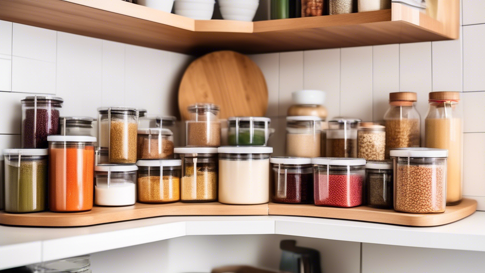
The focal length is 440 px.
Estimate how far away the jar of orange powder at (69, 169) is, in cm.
102.3
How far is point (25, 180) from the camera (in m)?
1.021
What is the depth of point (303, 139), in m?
1.273
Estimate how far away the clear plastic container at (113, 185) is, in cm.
111.4
